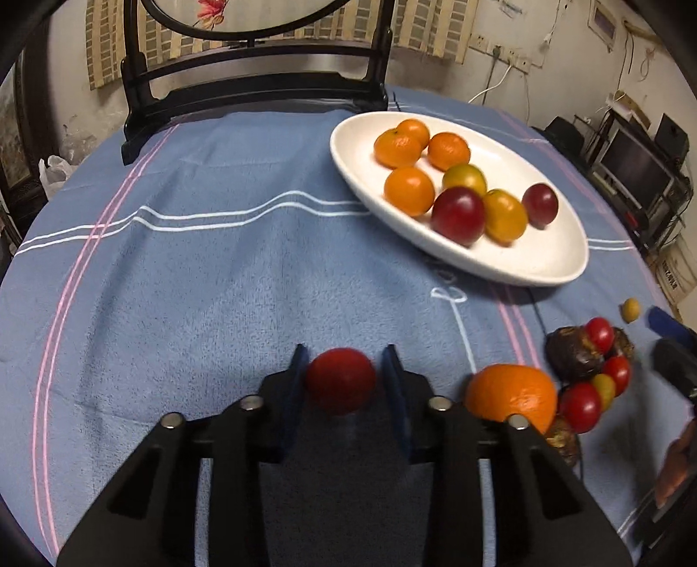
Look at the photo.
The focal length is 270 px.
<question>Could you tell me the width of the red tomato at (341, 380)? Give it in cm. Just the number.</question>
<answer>2.7</answer>
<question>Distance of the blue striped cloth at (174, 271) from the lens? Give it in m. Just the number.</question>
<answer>0.142</answer>
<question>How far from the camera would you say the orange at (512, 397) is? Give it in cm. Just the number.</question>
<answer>8.4</answer>
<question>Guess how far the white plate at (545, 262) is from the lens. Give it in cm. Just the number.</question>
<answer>17.8</answer>
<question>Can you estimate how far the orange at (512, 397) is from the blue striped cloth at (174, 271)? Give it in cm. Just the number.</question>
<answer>18.9</answer>
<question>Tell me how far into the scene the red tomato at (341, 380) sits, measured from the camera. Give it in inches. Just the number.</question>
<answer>3.9</answer>
